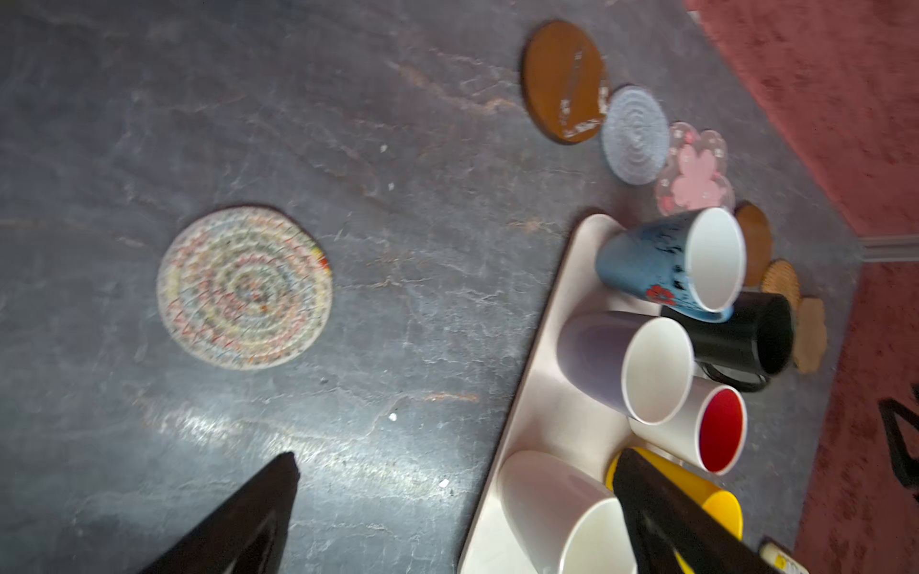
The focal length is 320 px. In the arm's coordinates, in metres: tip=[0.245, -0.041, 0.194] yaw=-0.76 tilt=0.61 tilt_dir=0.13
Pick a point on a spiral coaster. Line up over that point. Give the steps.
Spiral coaster: at (244, 280)
Spot straight below the gripper: (364, 349)
Error right in the picture ≈ -0.082 m
Error up in the picture ≈ 0.053 m
Picture right, in the arm's axes = (cos(yaw), sin(yaw)) = (cos(-0.76), sin(-0.76)) = (0.725, -0.689)
Picture up, in the arm's axes = (-sin(yaw), cos(yaw)) = (0.689, 0.725)
Move = error right · picture right + error up · picture up = -0.082 · (0.725, -0.689) + 0.053 · (0.689, 0.725) = (-0.023, 0.095) m
New position = tip + move = (0.245, -0.041) + (-0.023, 0.095) = (0.222, 0.054) m
Length of the move = √((-0.023)² + 0.095²) = 0.098 m
Lined up before the move (within 0.02 m)? 0.098 ≥ 0.02, so no
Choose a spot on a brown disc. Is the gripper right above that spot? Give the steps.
Brown disc: at (566, 86)
Spot straight below the gripper: (364, 349)
Error right in the picture ≈ 0.196 m
Error up in the picture ≈ 0.236 m
Picture right, in the arm's axes = (cos(yaw), sin(yaw)) = (cos(-0.76), sin(-0.76)) = (0.725, -0.689)
Picture up, in the arm's axes = (-sin(yaw), cos(yaw)) = (0.689, 0.725)
Move = error right · picture right + error up · picture up = 0.196 · (0.725, -0.689) + 0.236 · (0.689, 0.725) = (0.305, 0.036) m
New position = tip + move = (0.245, -0.041) + (0.305, 0.036) = (0.550, -0.005) m
Length of the move = √(0.305² + 0.036²) = 0.307 m
Lined up (within 0.02 m)? 0.307 ≥ 0.02, so no
